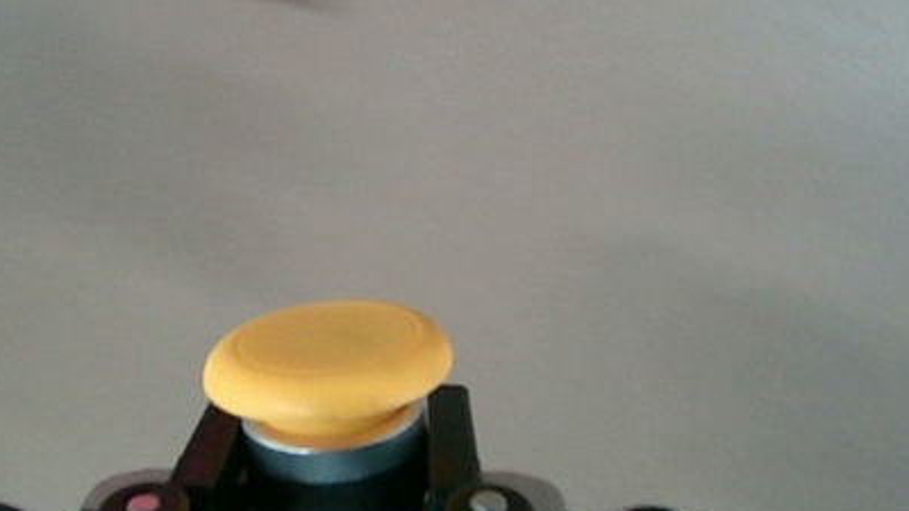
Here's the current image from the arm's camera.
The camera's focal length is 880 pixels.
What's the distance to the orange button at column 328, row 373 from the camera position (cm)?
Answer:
Somewhere near 12.2 cm.
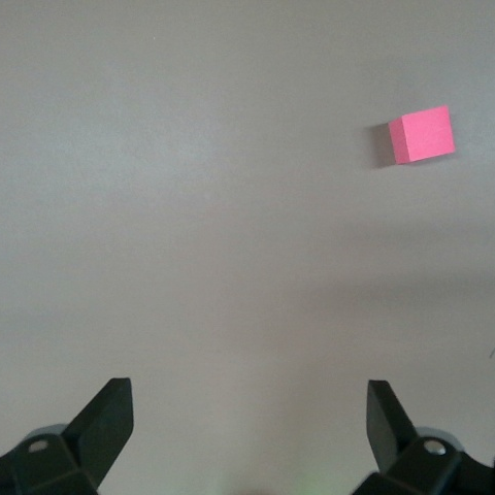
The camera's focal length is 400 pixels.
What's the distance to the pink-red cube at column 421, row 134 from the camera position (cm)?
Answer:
Somewhere near 50.7 cm.
